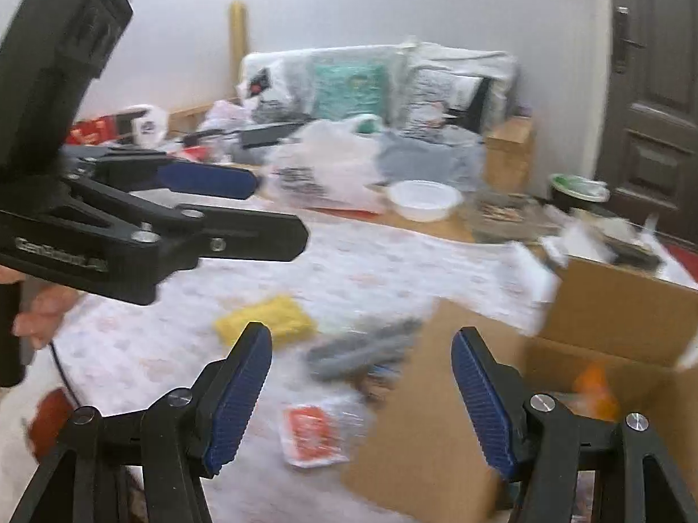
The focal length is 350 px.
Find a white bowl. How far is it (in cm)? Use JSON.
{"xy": [417, 200], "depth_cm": 65.1}
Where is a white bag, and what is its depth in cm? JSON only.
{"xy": [325, 166], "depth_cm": 60.6}
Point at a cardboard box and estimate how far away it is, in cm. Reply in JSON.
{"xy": [629, 310], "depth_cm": 17.6}
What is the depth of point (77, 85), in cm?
10.9
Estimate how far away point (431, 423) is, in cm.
16.5
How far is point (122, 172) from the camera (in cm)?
15.0
